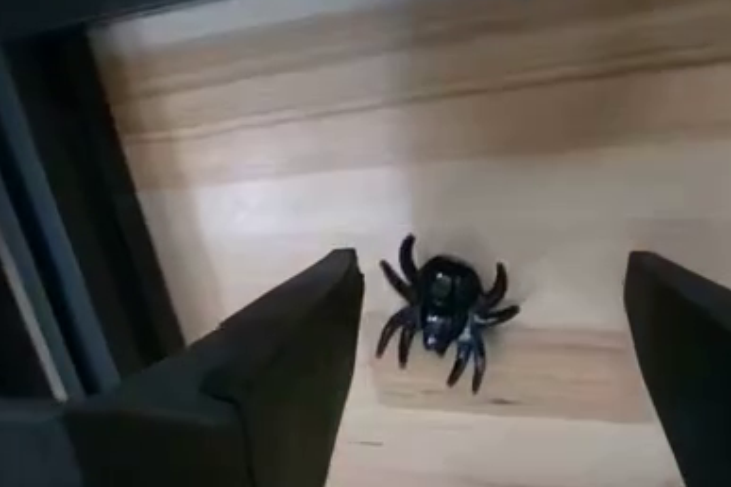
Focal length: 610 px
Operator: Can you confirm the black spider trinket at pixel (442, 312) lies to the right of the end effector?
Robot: no
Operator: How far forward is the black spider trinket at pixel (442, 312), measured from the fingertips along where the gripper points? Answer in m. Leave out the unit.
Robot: 0.006
